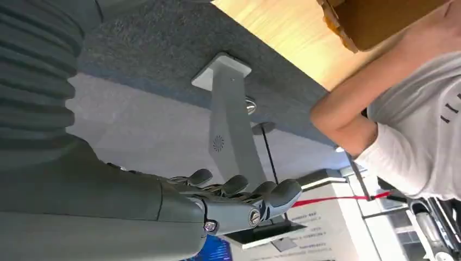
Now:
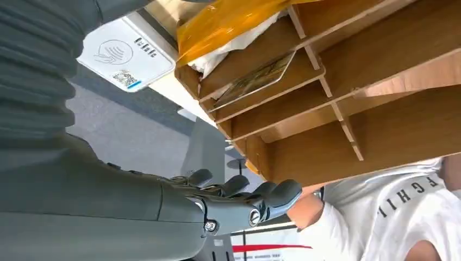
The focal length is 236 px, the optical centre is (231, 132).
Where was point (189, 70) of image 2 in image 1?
out of view
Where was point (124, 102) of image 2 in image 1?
[137, 84]
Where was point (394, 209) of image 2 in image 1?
[456, 112]
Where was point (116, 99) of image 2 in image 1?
[128, 82]
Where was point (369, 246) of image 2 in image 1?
[438, 155]
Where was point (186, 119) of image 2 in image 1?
[202, 90]
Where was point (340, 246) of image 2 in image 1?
[405, 163]
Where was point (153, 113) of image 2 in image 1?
[167, 90]
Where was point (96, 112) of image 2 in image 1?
[112, 101]
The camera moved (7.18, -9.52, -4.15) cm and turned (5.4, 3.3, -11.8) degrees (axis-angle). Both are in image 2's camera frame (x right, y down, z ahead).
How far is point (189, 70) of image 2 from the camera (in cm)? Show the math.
Same point in image 1: out of view, so can't triangulate
Depth: about 20.8 cm
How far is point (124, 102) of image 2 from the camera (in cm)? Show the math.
Same point in image 1: (137, 84)
Lens distortion: small
Without the rotation = (137, 84) rotated by (-5.4, -3.3, 11.8) degrees = (133, 86)
Parallax in y = 86 - 102 = -16 px
Pixels from centre = 86 - 132 = -46 px
Depth = (focal length * move down - pixels from centre * move ahead) / parallax = (236 * (-9.52) - (-46) * (-4.15)) / (-16) = (-2246.72 - 190.9) / (-16) = -2437.62 / (-16) = 152.4 cm
